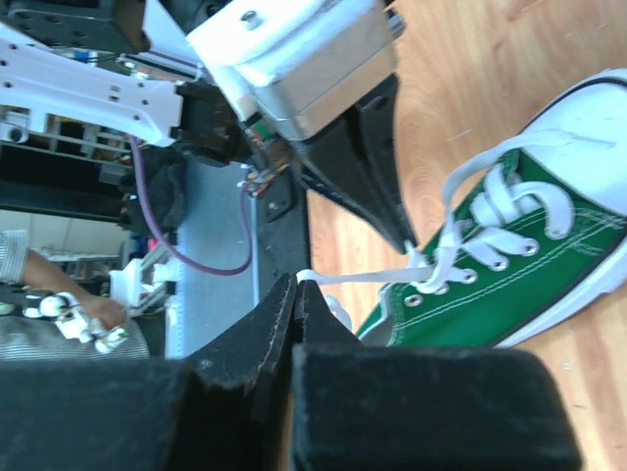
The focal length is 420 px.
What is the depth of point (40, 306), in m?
0.88
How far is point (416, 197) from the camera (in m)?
0.35
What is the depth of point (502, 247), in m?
0.22
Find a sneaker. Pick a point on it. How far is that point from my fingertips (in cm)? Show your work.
Where the fingertips would meet: pixel (298, 284), depth: about 14.9 cm
Sneaker: pixel (554, 230), depth: about 20.8 cm
Forward = object depth - fingertip depth = 20.8 - 14.9 = 5.9 cm
Right of the fingertips: about 12.5 cm
Down from the fingertips: about -1.9 cm
Distance = sqrt(forward^2 + right^2 + down^2) = sqrt(5.9^2 + 12.5^2 + (-1.9)^2) = 14.0 cm
